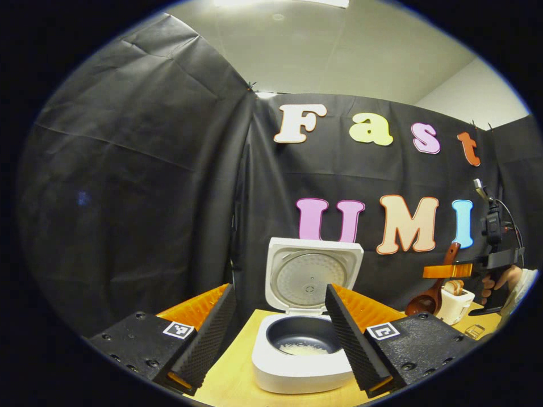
pixel (x=158, y=194) or pixel (x=396, y=190) farther away = Pixel (x=396, y=190)
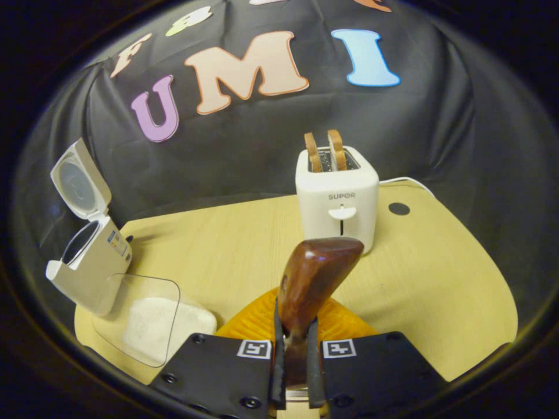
pixel (x=237, y=216) or pixel (x=372, y=259) farther away = Pixel (x=237, y=216)
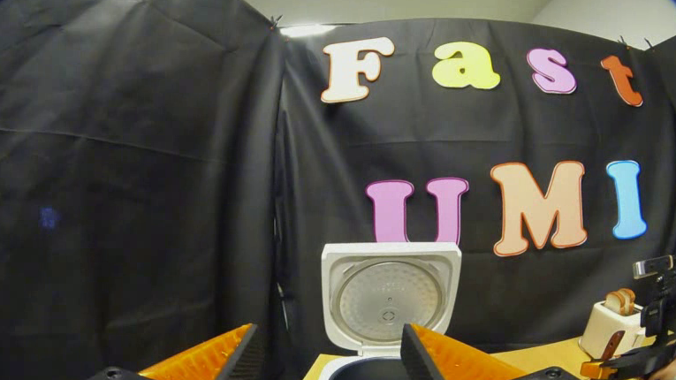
pixel (x=130, y=353) or pixel (x=163, y=101) farther away = Pixel (x=163, y=101)
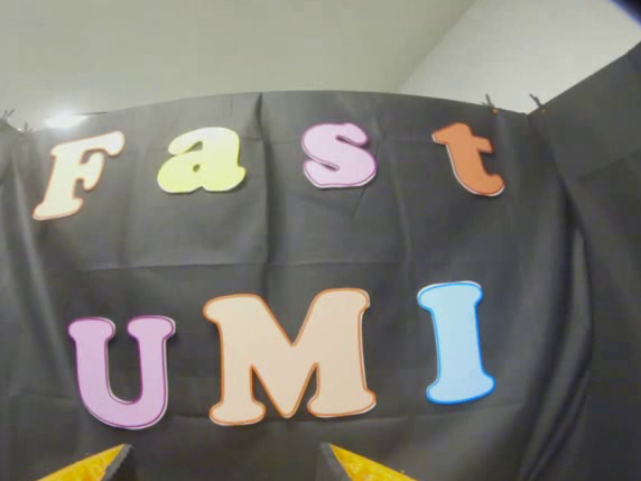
pixel (x=28, y=150) or pixel (x=35, y=265) farther away = Pixel (x=28, y=150)
